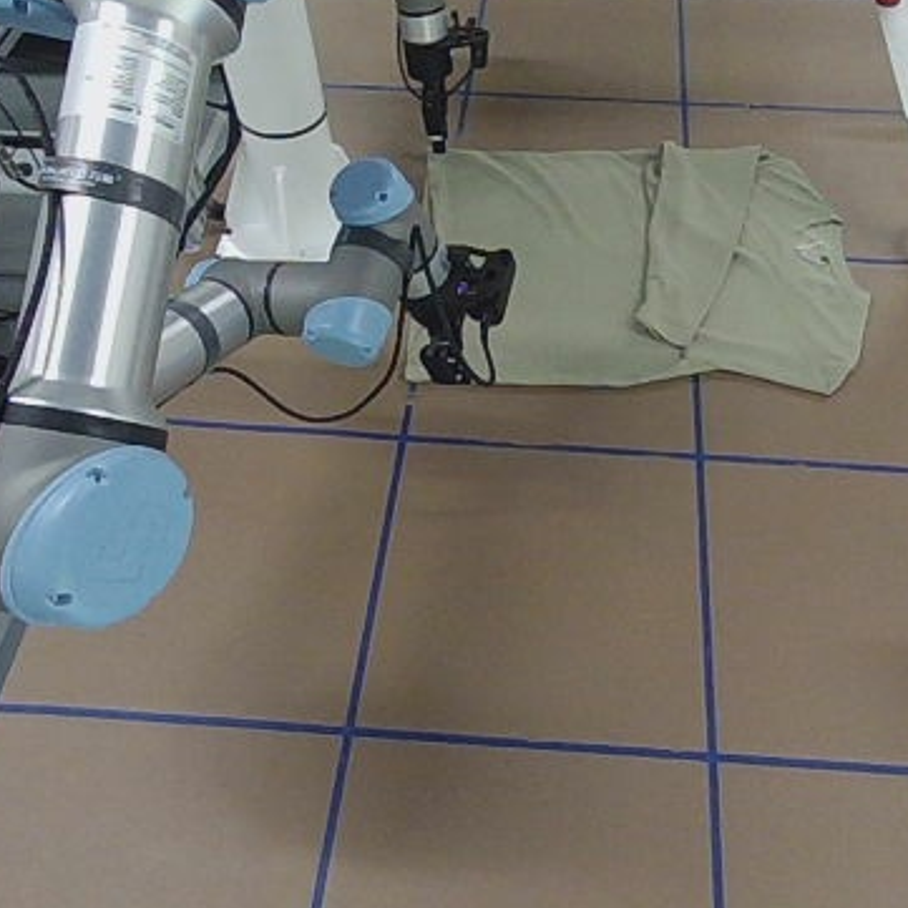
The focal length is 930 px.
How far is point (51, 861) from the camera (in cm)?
94.6
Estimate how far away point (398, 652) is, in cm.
107.9
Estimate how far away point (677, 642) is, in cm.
108.5
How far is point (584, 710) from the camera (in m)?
1.036
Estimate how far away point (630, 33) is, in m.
1.849
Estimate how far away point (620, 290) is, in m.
1.413
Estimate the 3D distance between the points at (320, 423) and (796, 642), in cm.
68.0
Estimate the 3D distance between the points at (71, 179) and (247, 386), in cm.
73.0
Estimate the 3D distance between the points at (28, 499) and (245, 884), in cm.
56.2
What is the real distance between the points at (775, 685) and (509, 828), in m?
0.340
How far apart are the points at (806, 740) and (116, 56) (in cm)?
90.2
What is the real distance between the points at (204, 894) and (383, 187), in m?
0.717
